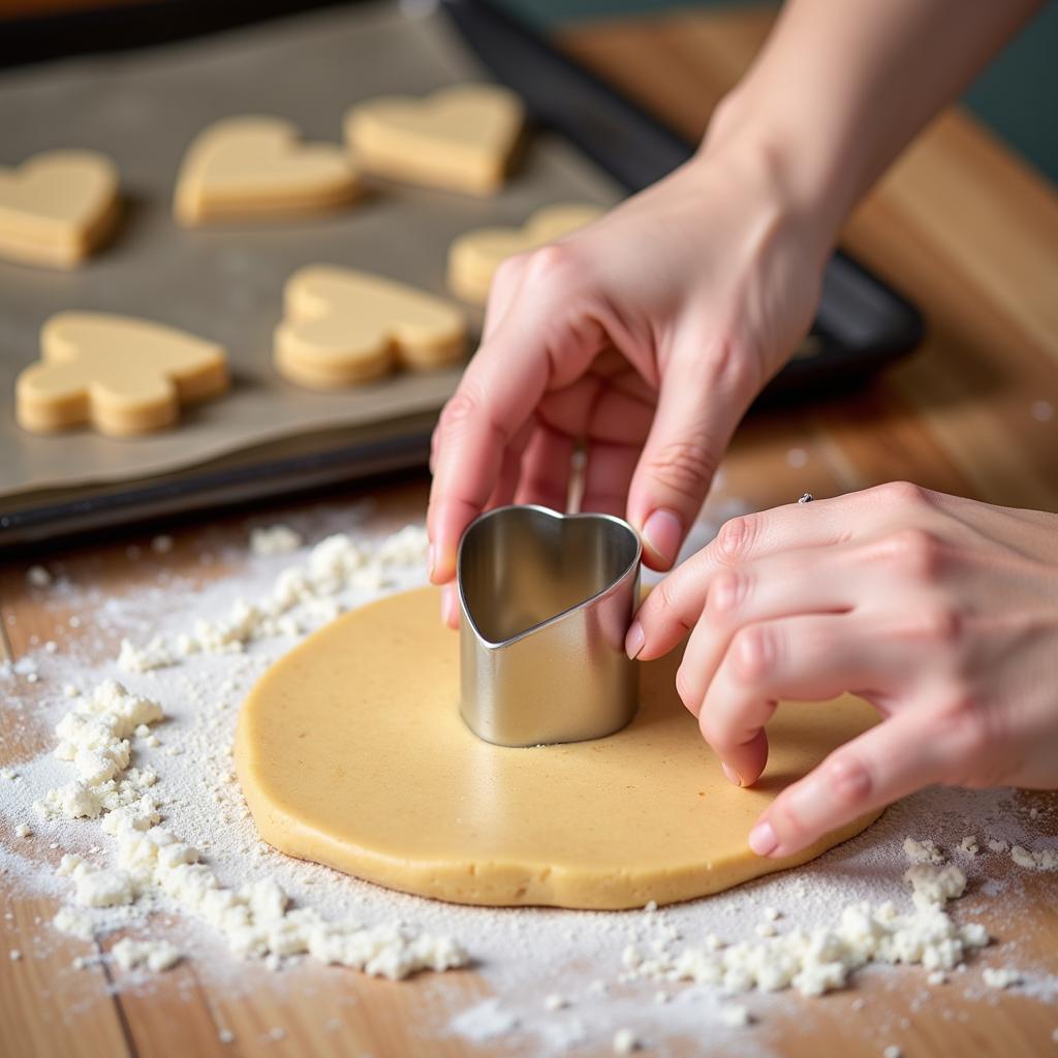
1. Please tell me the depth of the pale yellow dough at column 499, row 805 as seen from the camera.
Measured from the camera, the pale yellow dough at column 499, row 805 is 0.614 m away.
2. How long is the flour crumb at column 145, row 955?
A ruler laid along the flour crumb at column 145, row 955 would read about 0.018 m.
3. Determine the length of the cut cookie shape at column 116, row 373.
Based on the photo, the length of the cut cookie shape at column 116, row 373 is estimated at 0.074 m.
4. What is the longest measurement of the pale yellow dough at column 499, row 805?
Judging from the image, the pale yellow dough at column 499, row 805 is about 0.172 m long.
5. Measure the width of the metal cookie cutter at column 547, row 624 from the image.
From the image, the width of the metal cookie cutter at column 547, row 624 is estimated at 0.047 m.
